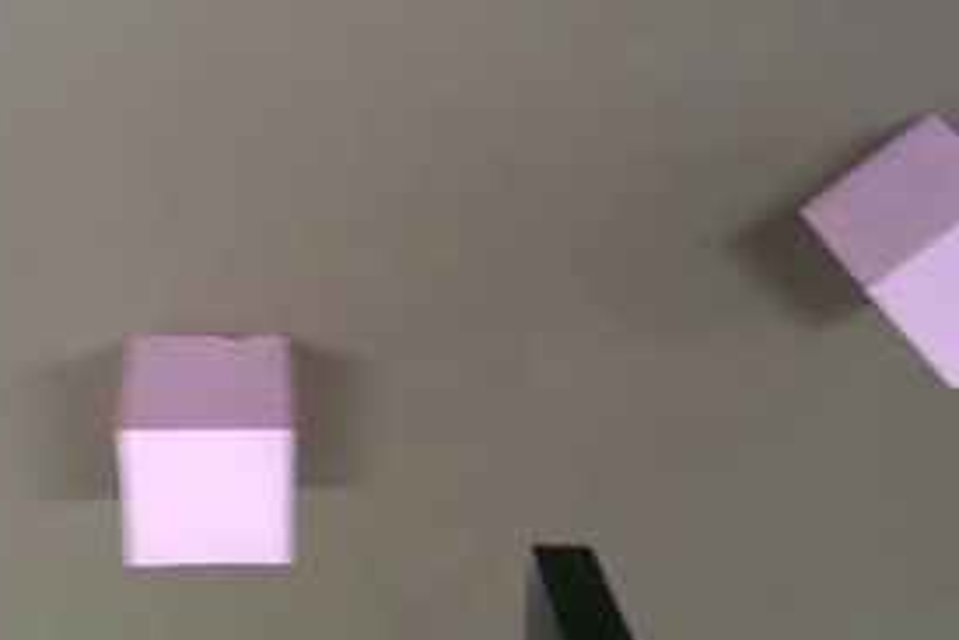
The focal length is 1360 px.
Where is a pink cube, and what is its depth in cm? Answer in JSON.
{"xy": [208, 421], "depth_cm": 48.3}
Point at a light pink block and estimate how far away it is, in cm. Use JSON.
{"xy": [925, 222], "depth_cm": 46.7}
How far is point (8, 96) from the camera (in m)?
0.486
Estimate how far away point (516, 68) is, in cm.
49.0
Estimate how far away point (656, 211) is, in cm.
51.7
